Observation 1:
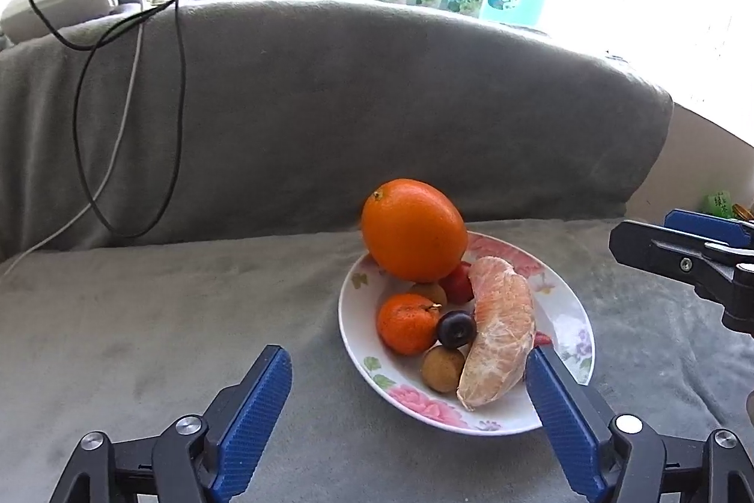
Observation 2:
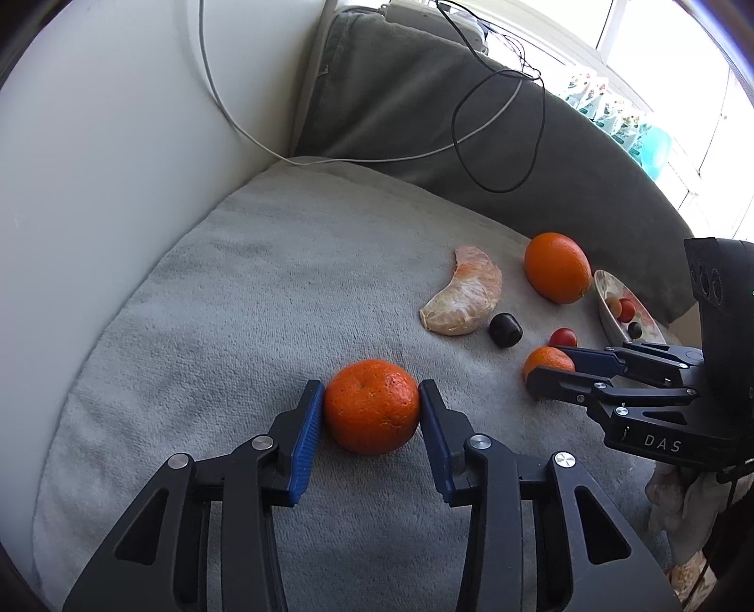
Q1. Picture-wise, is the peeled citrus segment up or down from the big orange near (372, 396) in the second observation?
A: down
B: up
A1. B

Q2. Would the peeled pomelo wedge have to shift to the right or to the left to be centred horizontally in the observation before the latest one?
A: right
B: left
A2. B

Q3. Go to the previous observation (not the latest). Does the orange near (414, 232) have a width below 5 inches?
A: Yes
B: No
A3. A

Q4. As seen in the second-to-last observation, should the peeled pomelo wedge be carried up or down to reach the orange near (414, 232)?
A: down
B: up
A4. B

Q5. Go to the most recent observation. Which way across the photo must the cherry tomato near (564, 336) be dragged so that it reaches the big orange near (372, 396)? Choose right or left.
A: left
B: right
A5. A

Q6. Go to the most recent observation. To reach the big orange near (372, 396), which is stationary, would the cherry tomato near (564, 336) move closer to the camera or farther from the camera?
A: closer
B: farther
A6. A

